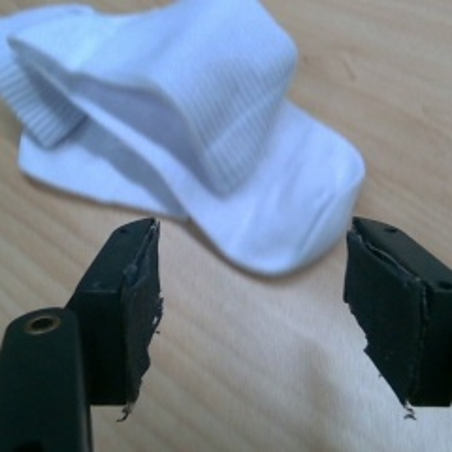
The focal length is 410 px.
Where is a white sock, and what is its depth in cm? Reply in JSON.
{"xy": [176, 70], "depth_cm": 16.4}
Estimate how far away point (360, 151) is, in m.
0.193
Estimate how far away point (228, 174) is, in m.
0.180
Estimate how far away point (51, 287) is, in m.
0.180
